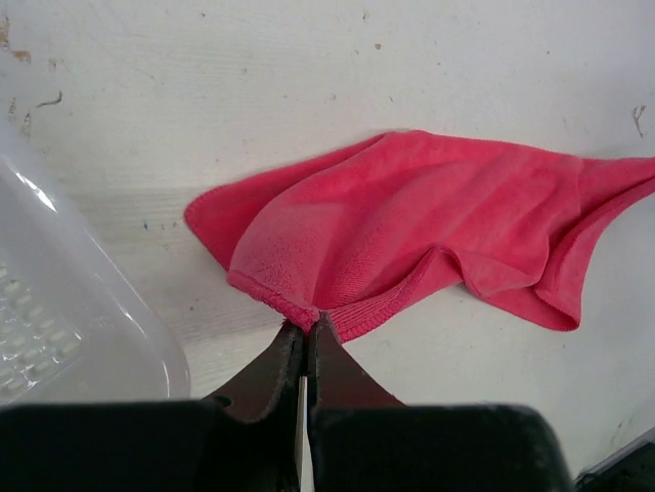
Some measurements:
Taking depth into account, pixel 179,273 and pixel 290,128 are 137 mm apart.
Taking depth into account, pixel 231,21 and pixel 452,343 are 336 mm apart.
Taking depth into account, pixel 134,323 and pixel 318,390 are 222 mm apart.
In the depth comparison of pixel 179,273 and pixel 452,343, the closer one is pixel 179,273.
